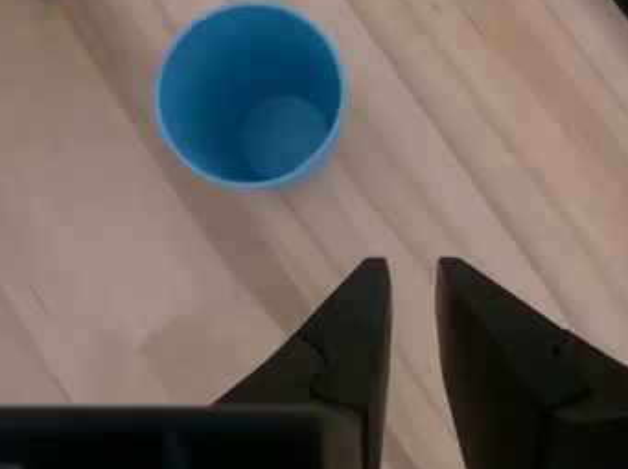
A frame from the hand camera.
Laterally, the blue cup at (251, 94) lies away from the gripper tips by 73 mm left.
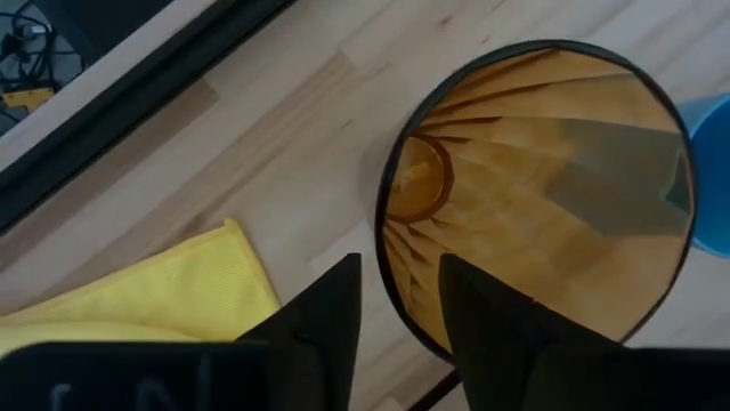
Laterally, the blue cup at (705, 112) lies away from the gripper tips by 137 mm right.
